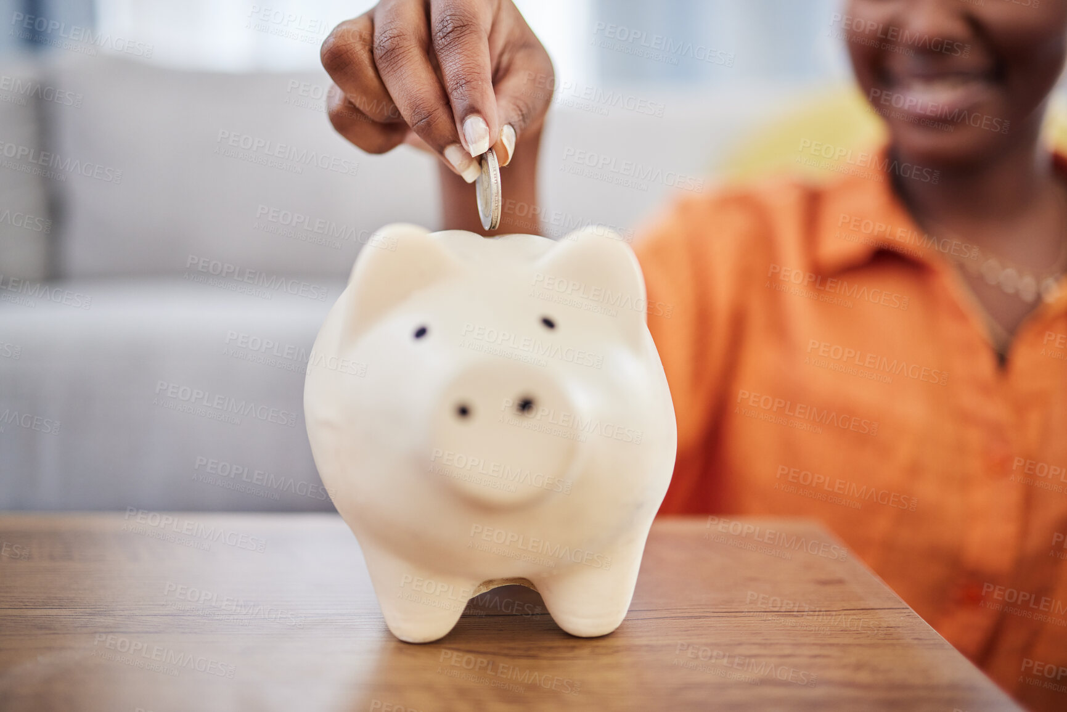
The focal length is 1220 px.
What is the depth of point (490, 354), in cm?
33.9
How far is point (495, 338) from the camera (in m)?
0.344
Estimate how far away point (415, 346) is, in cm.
34.7
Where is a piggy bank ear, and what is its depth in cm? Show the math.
Location: (601, 277)
Endpoints: (561, 239), (646, 322)
Span in the image = sqrt((646 - 561)^2 + (322 - 239)^2) = 119 px
Real span: about 3.6 cm
Depth = focal length * real span / span in the image = 1220 * 3.6 / 119 = 36.9 cm
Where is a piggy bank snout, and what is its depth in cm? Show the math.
Location: (505, 434)
Endpoints: (431, 431), (579, 437)
Span in the image = sqrt((579 - 431)^2 + (437 - 431)^2) = 148 px
Real span: about 4.1 cm
Depth = focal length * real span / span in the image = 1220 * 4.1 / 148 = 33.8 cm
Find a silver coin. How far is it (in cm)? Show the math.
Location: (489, 191)
Endpoints: (490, 148), (490, 229)
Span in the image = 229 - 148 = 81 px
Real span: about 2.5 cm
Depth = focal length * real span / span in the image = 1220 * 2.5 / 81 = 37.7 cm
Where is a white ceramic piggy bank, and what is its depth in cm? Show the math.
Location: (493, 423)
Endpoints: (455, 230), (567, 631)
Span in the image = sqrt((567 - 455)^2 + (631 - 230)^2) = 416 px
Real span: about 12.1 cm
Depth = focal length * real span / span in the image = 1220 * 12.1 / 416 = 35.5 cm
